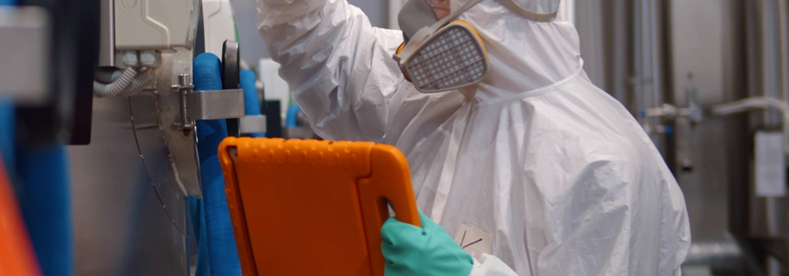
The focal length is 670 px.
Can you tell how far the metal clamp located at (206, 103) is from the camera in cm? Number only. 94.6
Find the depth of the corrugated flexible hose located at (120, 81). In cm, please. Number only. 75.4
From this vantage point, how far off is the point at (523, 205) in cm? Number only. 98.3
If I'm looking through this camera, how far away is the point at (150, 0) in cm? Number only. 75.3
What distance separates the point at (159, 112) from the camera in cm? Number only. 98.1
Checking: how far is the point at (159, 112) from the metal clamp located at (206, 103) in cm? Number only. 8.7
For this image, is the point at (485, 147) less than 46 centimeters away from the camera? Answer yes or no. no
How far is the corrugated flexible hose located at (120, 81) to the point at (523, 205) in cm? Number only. 57.4
